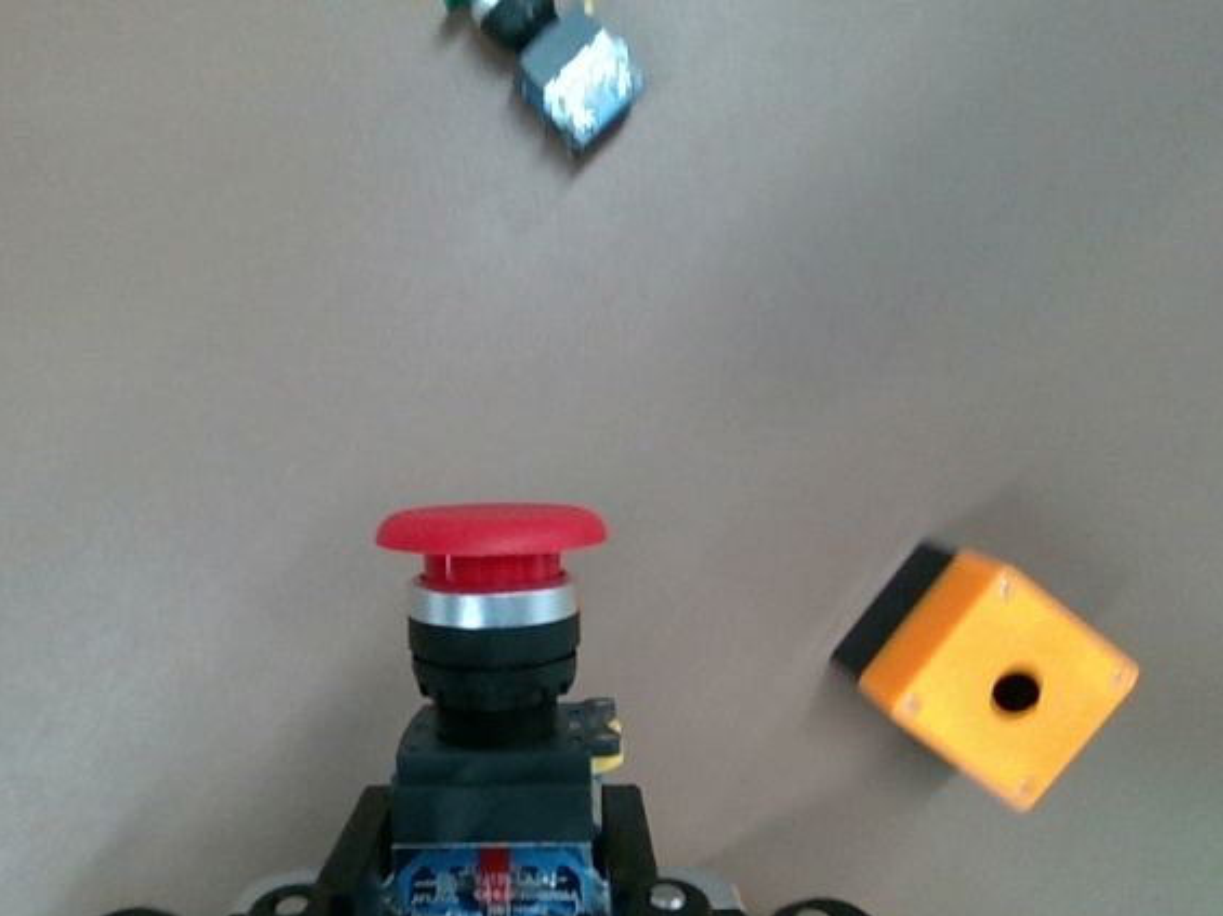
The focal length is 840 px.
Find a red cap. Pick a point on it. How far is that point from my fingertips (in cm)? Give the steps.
Where the fingertips would meet: at (499, 828), depth ≈ 16.4 cm
Red cap: at (479, 546), depth ≈ 14.0 cm
Ahead = object depth − fingertip depth = 14.0 − 16.4 = -2.4 cm
Right of the fingertips ≈ -0.2 cm
Down from the fingertips ≈ -5.6 cm
Total distance = √(ahead² + right² + down²) = √((-2.4)² + (-0.2)² + (-5.6)²) = 6.1 cm
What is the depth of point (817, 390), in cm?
37.1
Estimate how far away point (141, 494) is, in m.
0.356
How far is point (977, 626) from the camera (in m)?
0.331
